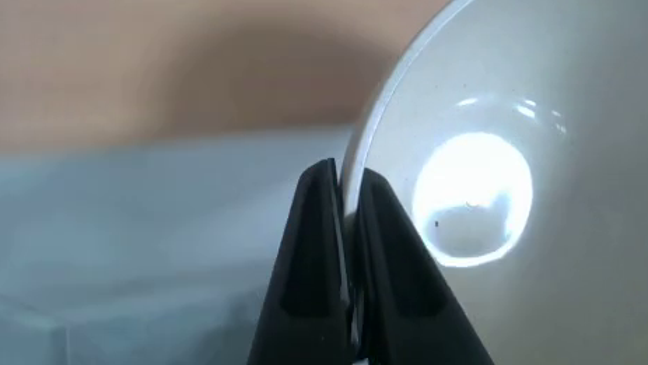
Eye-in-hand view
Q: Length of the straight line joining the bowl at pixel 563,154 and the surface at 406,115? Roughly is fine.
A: 2 inches
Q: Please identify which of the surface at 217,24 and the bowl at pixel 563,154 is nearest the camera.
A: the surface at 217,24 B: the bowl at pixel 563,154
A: B: the bowl at pixel 563,154
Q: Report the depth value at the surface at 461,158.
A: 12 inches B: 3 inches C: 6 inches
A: C: 6 inches
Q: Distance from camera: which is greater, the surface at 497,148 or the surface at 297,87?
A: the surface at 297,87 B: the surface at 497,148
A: A: the surface at 297,87
